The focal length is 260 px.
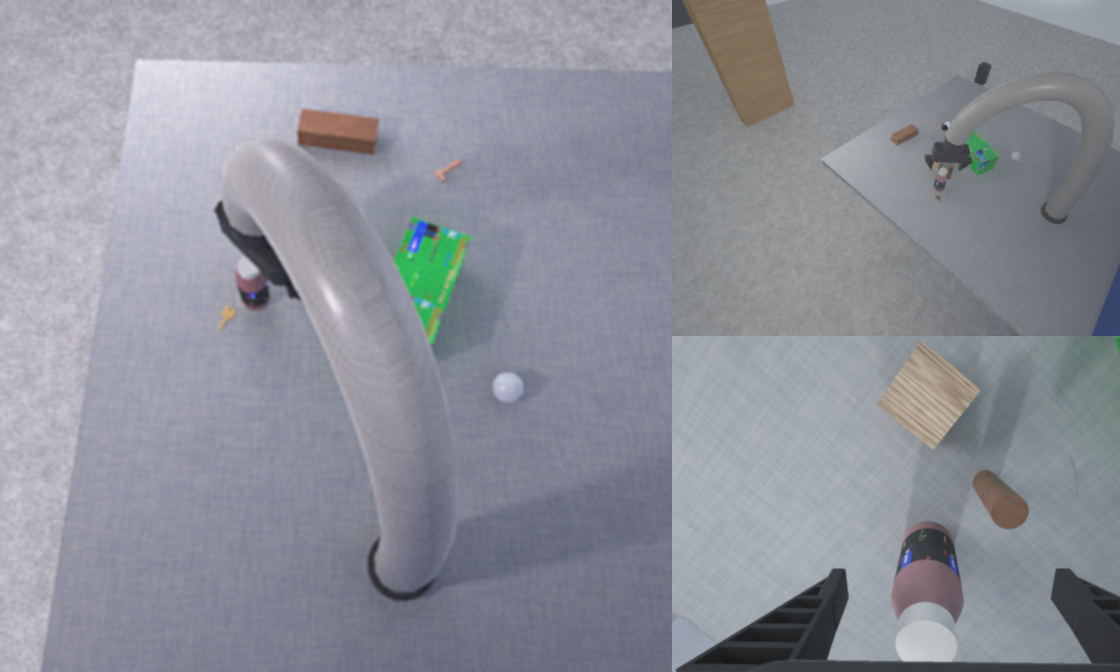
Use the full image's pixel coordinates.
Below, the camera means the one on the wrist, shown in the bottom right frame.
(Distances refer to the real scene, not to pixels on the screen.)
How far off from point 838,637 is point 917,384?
0.250 meters

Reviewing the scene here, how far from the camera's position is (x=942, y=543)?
0.625ft

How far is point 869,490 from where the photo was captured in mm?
224

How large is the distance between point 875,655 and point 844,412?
9.41 inches

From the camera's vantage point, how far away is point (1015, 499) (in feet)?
0.461

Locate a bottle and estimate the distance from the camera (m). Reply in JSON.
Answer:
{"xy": [927, 595], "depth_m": 0.143}

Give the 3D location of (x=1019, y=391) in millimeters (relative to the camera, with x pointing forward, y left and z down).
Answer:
(186, -90, -82)

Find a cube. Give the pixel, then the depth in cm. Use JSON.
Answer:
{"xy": [927, 395], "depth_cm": 15.4}

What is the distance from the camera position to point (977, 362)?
0.602 feet

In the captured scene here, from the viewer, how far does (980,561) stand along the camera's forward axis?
23.2 centimetres

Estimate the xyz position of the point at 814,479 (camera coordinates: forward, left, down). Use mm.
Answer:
(227, 69, -21)

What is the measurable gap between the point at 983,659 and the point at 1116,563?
0.151 meters

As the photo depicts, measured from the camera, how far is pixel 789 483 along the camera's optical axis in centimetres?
23.1

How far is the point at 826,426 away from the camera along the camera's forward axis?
21.2cm

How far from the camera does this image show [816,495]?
232 mm

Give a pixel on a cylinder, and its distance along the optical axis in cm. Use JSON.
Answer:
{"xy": [1000, 500], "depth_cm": 14.2}
